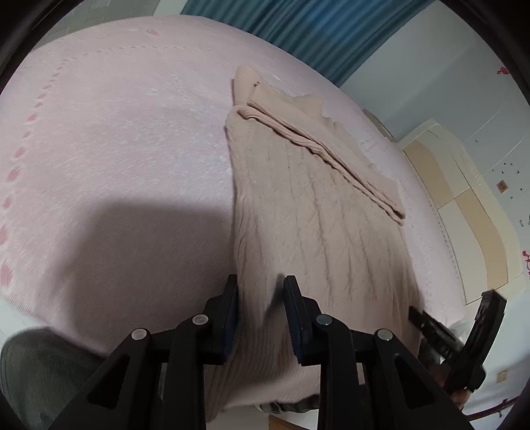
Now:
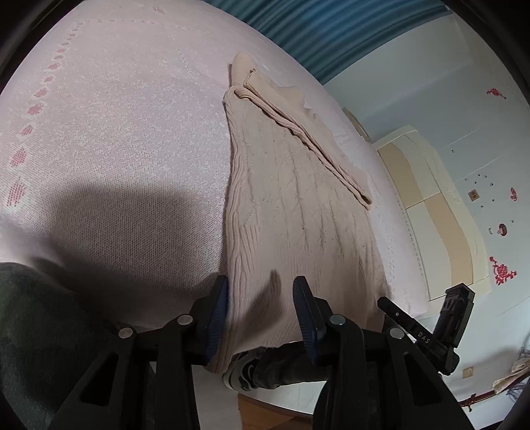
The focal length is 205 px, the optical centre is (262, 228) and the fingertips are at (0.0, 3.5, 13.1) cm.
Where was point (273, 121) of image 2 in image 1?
[287, 141]
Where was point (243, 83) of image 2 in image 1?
[247, 101]
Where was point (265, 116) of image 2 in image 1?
[277, 136]
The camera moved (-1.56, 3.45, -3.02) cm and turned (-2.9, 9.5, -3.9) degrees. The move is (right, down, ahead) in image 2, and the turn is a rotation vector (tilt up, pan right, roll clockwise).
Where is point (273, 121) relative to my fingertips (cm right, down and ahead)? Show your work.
Match in image 1: (287, 141)
Lens distortion: too large to triangulate
Depth: about 25.9 cm
Right of the camera: about 1.6 cm
Down from the camera: about -15.1 cm
From the fingertips = (right, down, depth) - fingertips = (1.6, -15.1, 25.9) - (0.0, 3.5, 13.1) = (1.6, -18.6, 12.8) cm
Between the fingers? no
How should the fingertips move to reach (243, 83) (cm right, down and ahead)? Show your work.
Match in image 1: (247, 101)
Lens distortion: too large to triangulate
Depth: about 23.8 cm
Right of the camera: about -2.7 cm
Down from the camera: about -20.9 cm
From the fingertips = (right, down, depth) - fingertips = (-2.7, -20.9, 23.8) - (0.0, 3.5, 13.1) = (-2.7, -24.4, 10.7) cm
Between the fingers? no
